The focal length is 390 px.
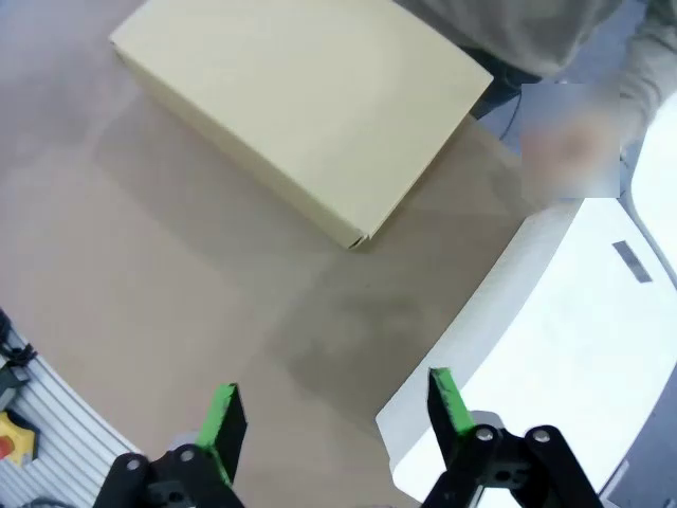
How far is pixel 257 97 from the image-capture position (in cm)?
30.9

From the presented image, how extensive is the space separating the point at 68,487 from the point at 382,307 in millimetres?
567

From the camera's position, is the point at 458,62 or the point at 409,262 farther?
the point at 409,262

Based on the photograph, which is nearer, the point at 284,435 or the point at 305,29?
the point at 305,29

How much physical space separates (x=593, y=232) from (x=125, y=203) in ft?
1.722

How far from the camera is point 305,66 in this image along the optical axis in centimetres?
30.4

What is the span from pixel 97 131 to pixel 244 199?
0.259m

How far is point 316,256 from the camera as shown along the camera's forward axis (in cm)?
41.6

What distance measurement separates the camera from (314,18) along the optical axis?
304 millimetres

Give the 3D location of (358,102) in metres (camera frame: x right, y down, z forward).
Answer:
(0.021, -0.136, 0.300)

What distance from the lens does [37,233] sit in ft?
1.499

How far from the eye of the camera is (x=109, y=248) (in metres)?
0.442

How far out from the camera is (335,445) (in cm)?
41.1

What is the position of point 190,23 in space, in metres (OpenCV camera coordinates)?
(-0.141, -0.240, 0.312)

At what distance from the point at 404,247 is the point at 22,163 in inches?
23.75

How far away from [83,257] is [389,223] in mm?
402

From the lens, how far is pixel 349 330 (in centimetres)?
41.2

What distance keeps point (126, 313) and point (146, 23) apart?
0.343 metres

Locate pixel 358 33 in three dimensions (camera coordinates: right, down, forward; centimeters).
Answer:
(2.2, -20.6, 29.9)

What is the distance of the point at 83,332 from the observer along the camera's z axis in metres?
0.443

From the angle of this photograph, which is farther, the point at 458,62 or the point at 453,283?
the point at 453,283
